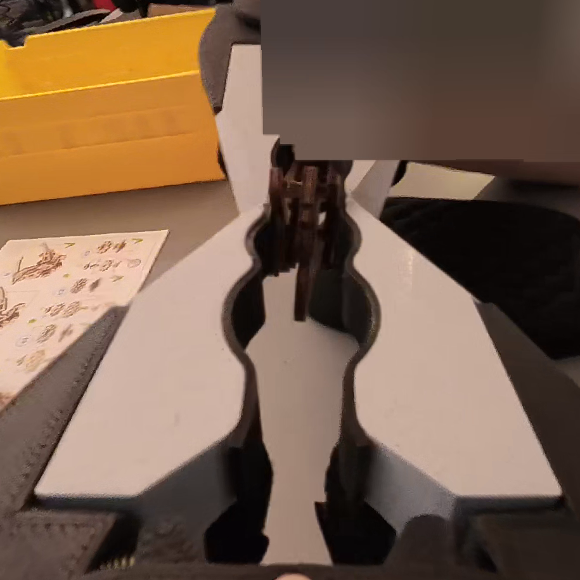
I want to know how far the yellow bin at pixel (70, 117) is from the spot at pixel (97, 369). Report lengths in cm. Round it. It comes to 40 cm.
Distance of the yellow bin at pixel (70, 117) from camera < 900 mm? Yes.
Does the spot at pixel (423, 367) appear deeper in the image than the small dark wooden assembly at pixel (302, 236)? No.
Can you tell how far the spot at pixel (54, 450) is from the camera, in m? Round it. Maybe 0.07 m.
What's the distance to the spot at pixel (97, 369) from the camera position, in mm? Roughly 84 mm.
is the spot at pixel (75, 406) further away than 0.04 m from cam Yes.
